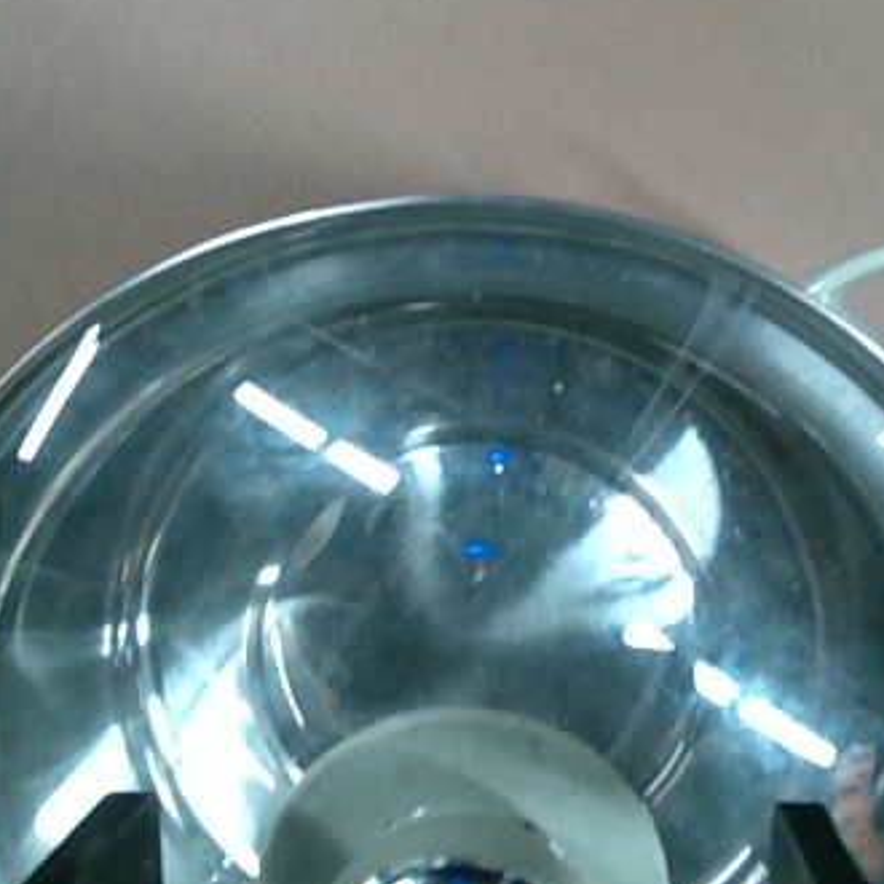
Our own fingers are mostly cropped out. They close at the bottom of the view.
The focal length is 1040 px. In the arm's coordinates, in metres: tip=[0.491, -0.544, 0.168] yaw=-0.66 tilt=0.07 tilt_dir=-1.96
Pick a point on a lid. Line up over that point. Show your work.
Lid: at (545, 464)
Spot straight below the gripper: (468, 856)
Error right in the picture ≈ 0.017 m
Error up in the picture ≈ 0.042 m
Picture right, in the arm's axes = (cos(yaw), sin(yaw)) = (cos(-0.66), sin(-0.66)) = (0.790, -0.613)
Picture up, in the arm's axes = (-sin(yaw), cos(yaw)) = (0.613, 0.790)
Move = error right × picture right + error up × picture up = 0.017 × (0.790, -0.613) + 0.042 × (0.613, 0.790) = (0.039, 0.023) m
Goal = tip + move = (0.491, -0.544) + (0.039, 0.023) = (0.530, -0.521) m
Distance to move = √(0.039² + 0.023²) = 0.045 m
Already lined up (within 0.02 m)? 0.045 ≥ 0.02, so no
